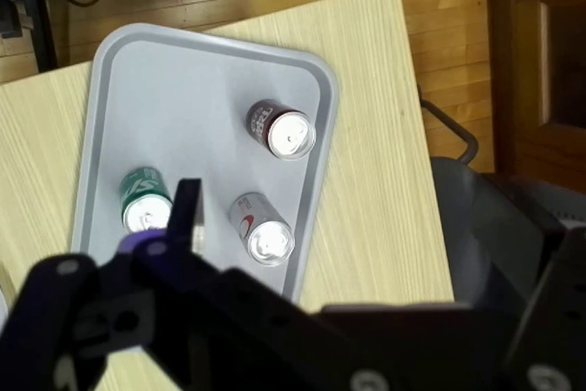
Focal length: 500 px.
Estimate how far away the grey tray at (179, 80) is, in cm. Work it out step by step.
Actual size ≈ 30.3 cm
Opposite edges: (85, 136), (321, 180)
Size in the image = √((321 - 85)² + (180 - 136)²) = 240 px
Depth = focal length · actual size / size in the image = 500 · 30.3 / 240 = 63.1 cm
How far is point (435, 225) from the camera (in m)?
0.73
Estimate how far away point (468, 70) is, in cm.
148.9
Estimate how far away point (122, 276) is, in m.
0.11
